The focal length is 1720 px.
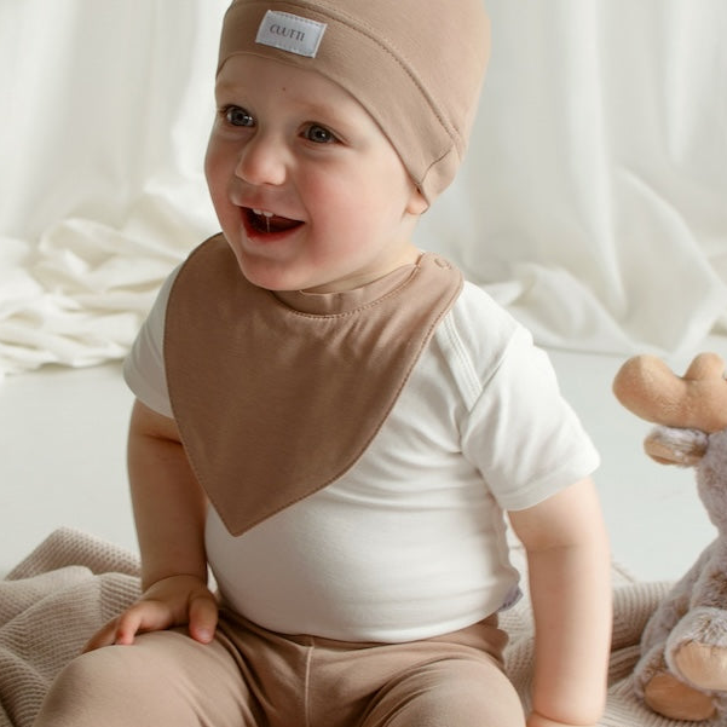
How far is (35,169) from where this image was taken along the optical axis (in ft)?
7.58

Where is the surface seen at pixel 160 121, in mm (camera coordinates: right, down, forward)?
(-267, -317, 2263)

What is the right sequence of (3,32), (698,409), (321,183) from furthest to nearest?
(3,32)
(698,409)
(321,183)

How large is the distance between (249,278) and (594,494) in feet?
0.94

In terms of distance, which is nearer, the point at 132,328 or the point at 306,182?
the point at 306,182

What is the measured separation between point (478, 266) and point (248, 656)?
1.29 metres

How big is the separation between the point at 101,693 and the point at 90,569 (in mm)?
370

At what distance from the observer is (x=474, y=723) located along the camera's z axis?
1124 millimetres

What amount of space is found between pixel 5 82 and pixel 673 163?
924 millimetres

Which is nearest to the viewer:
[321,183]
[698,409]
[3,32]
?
[321,183]

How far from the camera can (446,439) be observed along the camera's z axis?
3.86ft

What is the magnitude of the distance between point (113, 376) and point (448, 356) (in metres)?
1.02

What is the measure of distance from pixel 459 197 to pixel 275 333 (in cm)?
130

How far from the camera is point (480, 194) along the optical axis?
2.46 meters

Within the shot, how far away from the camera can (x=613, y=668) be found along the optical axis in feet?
4.70

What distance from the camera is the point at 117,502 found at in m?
1.73

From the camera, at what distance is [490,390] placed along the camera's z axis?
116 cm

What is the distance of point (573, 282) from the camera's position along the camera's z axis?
2.33 meters

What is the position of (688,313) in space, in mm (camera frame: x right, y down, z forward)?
(424, -64, 2271)

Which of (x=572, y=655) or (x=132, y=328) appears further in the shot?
(x=132, y=328)

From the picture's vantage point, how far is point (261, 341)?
3.93 feet

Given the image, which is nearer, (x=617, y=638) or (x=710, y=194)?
(x=617, y=638)

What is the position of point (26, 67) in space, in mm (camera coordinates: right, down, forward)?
(-434, -381, 2211)
